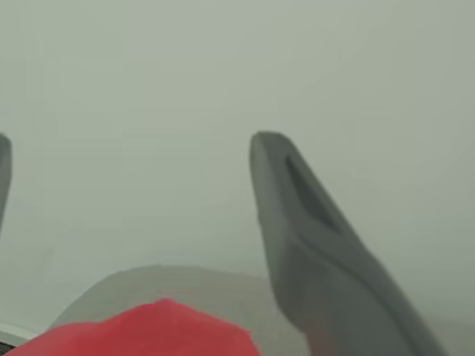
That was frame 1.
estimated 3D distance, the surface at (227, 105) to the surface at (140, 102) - 9.6 centimeters.
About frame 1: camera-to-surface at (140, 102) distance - 62.9 centimeters.
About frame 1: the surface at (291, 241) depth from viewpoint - 9.4 centimeters.
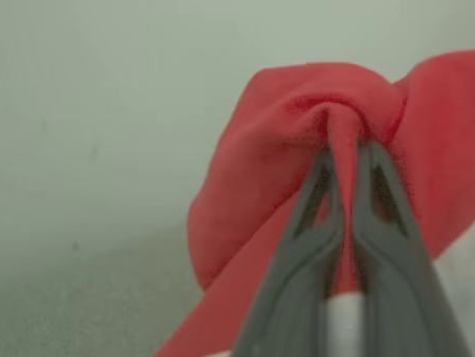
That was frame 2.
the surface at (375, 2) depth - 56.2 centimeters.
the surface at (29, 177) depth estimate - 48.1 centimeters.
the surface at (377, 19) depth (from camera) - 57.3 centimeters.
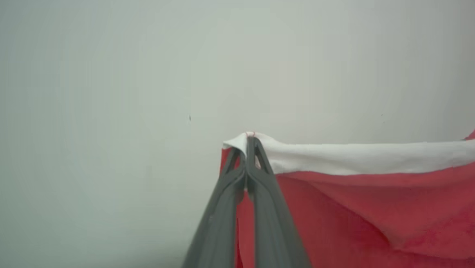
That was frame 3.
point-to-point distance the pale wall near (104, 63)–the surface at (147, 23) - 10.5 centimeters.
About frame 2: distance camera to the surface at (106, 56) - 46.2 centimeters.
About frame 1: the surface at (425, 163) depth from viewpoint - 59.5 centimeters.
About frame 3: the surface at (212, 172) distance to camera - 47.0 centimeters.
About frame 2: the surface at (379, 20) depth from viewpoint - 57.5 centimeters.
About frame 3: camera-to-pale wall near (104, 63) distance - 35.0 centimeters.
